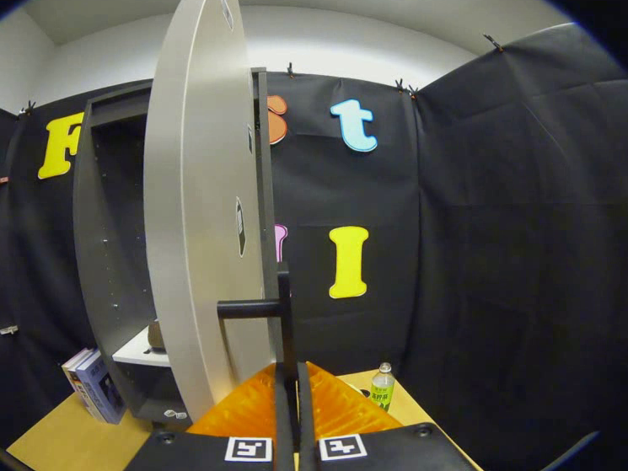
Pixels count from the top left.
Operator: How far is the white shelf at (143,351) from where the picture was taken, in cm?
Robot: 45 cm
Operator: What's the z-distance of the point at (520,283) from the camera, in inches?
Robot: 26 in
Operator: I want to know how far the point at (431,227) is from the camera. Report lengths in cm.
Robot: 108 cm
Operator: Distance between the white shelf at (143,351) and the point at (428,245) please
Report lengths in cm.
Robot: 107 cm
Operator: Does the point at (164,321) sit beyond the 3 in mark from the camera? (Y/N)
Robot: Y
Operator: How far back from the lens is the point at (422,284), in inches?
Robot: 43 in
